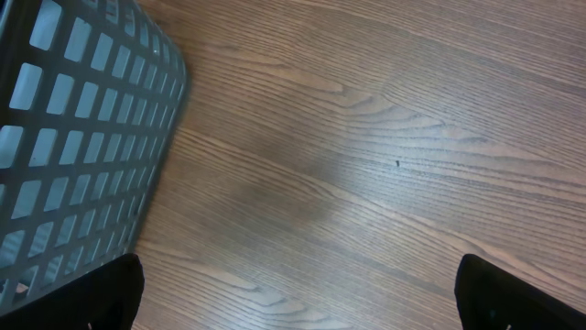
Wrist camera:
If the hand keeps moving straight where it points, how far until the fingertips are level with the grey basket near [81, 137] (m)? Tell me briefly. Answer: Close to 0.143 m.
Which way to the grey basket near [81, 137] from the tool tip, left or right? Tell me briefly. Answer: Looks like left.
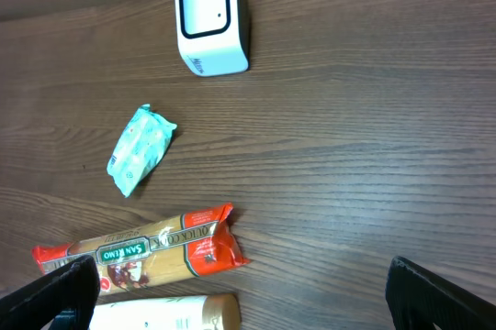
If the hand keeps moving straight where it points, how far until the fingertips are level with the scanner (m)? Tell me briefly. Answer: Close to 0.343 m.
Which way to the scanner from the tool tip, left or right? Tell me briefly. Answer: Looks like left.
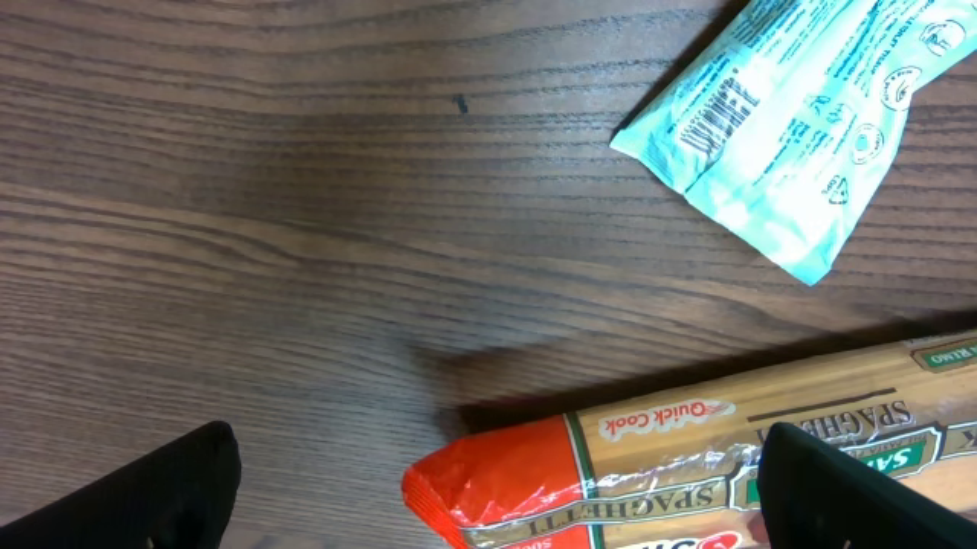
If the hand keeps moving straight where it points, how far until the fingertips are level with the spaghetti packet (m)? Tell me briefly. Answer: Close to 0.061 m.
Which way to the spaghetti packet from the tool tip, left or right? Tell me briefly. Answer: Looks like right.
